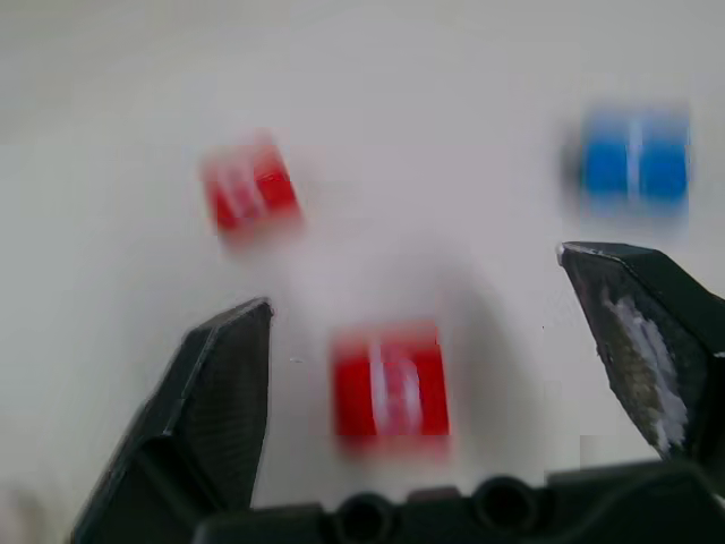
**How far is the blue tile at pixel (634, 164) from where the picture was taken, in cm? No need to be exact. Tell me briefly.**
Its depth is about 13 cm.

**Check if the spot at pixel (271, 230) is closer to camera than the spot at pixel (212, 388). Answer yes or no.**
No

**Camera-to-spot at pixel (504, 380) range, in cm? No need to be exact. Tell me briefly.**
Estimated at 12 cm.

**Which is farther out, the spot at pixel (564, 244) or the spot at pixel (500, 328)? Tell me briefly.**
Probably the spot at pixel (500, 328).

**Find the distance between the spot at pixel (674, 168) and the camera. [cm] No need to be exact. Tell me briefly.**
Maybe 13 cm.

